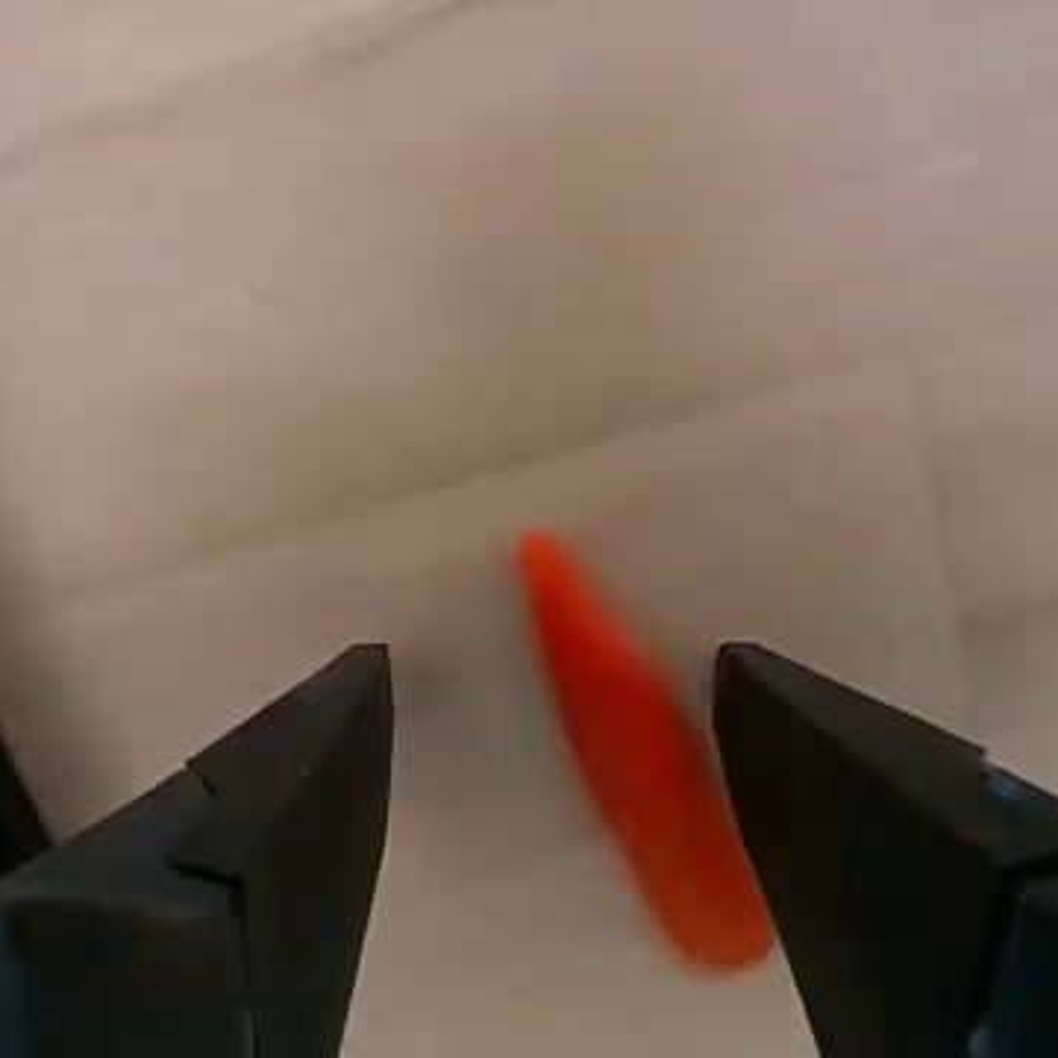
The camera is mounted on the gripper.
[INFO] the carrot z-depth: 4.3 in.
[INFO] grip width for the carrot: 0.5 in.
